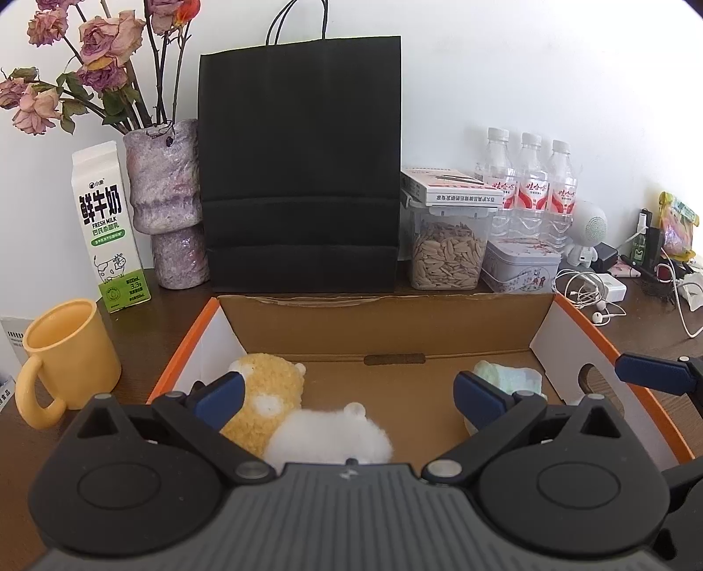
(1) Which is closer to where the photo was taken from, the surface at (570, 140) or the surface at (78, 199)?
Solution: surface at (78, 199)
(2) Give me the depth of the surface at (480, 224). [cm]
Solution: 38.9
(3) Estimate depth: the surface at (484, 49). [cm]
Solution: 37.3
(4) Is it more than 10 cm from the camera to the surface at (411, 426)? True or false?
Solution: True.
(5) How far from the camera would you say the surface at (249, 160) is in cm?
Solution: 36.3
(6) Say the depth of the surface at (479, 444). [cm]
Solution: 6.7
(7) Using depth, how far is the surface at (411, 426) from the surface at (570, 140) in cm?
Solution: 53.8
